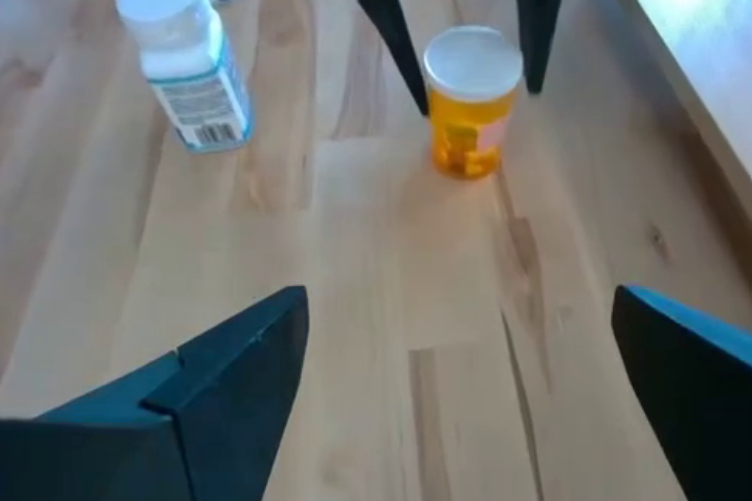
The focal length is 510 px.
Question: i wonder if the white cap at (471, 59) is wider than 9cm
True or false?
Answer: False.

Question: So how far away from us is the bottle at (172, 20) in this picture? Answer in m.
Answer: Depth: 0.227m.

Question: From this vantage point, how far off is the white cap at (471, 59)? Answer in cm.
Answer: The white cap at (471, 59) sits about 22.2cm away.

